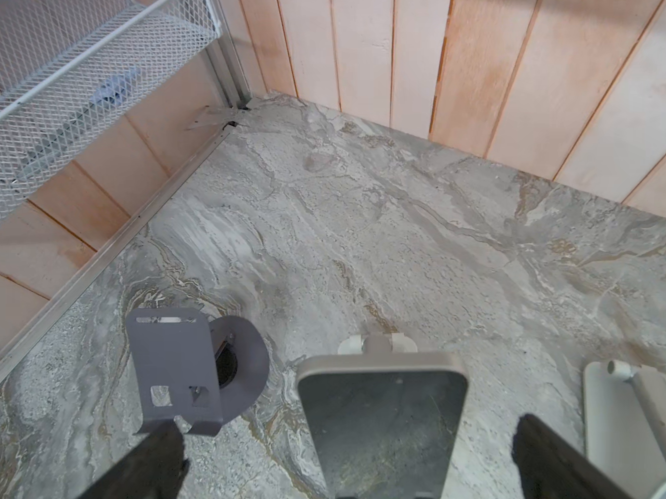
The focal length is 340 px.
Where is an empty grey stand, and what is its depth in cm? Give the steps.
Location: (176, 367)
Endpoints: (135, 370), (268, 373)
Apparent size = √((268 − 135)² + (373 − 370)²) = 133 px
Physical size ≈ 9.8 cm
Depth = focal length × physical size / apparent size = 340 × 9.8 / 133 = 25.1 cm
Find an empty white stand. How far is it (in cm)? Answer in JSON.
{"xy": [630, 403], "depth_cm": 25.0}
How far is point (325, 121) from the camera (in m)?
0.431
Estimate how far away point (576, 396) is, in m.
0.257
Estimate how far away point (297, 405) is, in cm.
27.1
